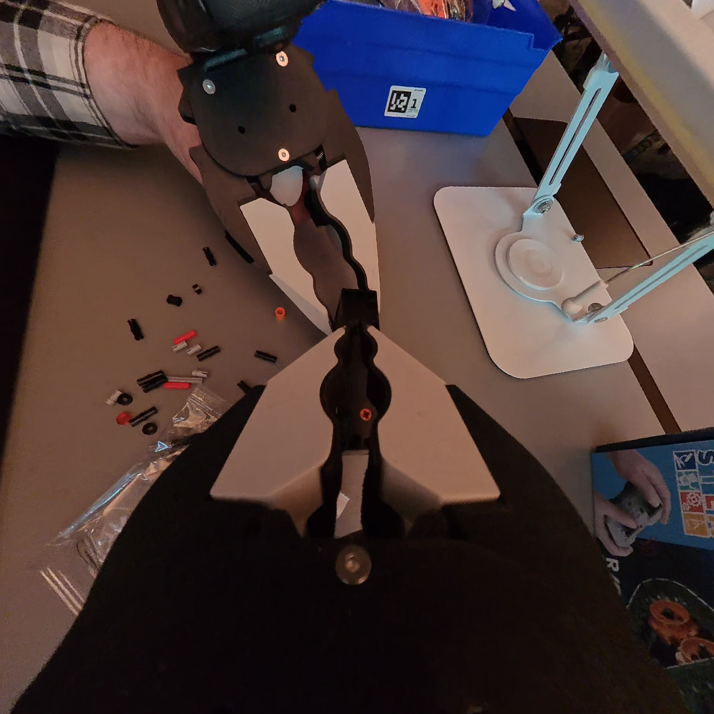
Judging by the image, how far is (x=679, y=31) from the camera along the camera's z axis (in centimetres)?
14.5

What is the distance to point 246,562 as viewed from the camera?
4.9 cm

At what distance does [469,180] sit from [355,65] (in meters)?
0.165

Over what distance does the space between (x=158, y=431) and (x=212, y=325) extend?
0.083 metres

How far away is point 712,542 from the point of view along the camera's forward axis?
16.0 cm

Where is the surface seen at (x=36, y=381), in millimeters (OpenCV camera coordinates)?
(-210, 16, 196)

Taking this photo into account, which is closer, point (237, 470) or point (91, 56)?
point (237, 470)

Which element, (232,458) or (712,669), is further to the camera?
(712,669)

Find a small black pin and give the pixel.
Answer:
[357,326]

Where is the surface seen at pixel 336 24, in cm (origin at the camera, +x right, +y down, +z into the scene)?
(-1.7, -28.3, 25.5)

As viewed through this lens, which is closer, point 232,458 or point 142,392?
point 232,458

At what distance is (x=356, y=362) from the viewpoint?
178 mm

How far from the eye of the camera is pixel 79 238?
0.237m

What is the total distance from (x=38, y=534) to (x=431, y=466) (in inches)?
9.22

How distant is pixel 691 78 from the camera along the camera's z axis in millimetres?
144

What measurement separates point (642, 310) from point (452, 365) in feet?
0.813

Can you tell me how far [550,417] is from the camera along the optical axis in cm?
26.0

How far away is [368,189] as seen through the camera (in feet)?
0.625
